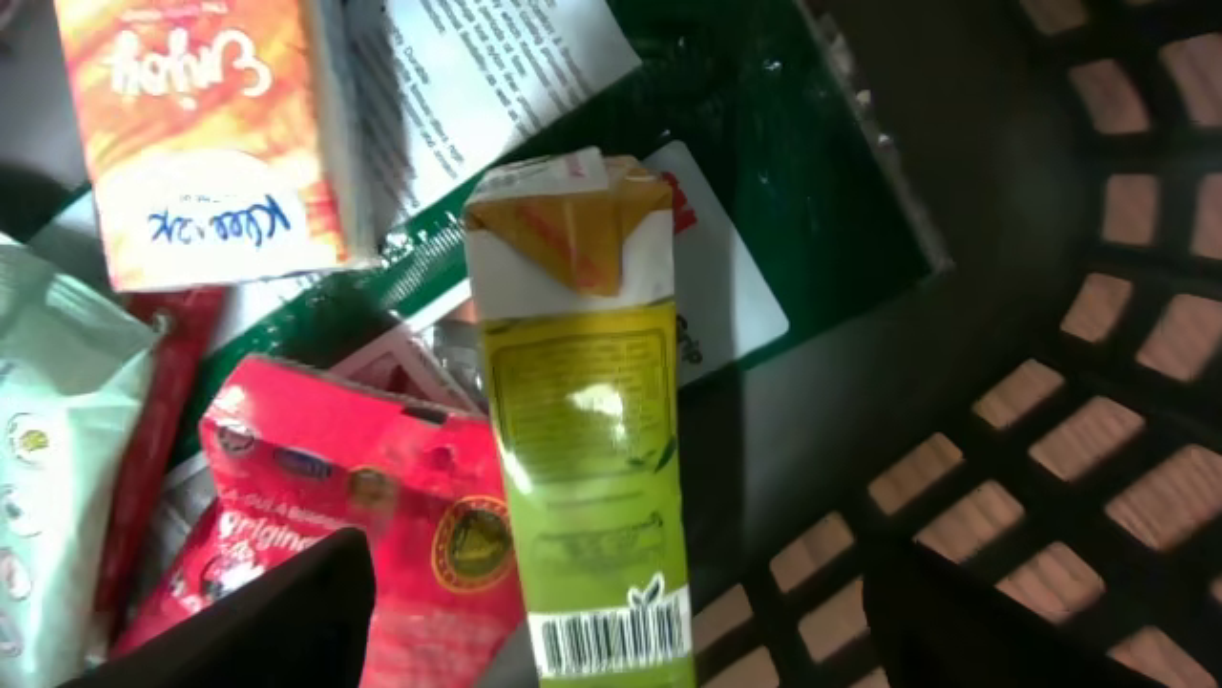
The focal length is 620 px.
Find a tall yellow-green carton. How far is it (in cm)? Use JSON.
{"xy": [583, 440], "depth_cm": 12.0}
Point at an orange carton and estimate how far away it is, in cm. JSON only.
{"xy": [193, 134], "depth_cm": 12.3}
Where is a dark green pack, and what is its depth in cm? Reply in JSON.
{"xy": [764, 174], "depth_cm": 15.8}
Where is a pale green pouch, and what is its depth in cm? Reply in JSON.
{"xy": [48, 440], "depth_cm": 13.4}
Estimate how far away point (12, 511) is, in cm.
14.0
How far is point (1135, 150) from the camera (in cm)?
14.1
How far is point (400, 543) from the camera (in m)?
0.167
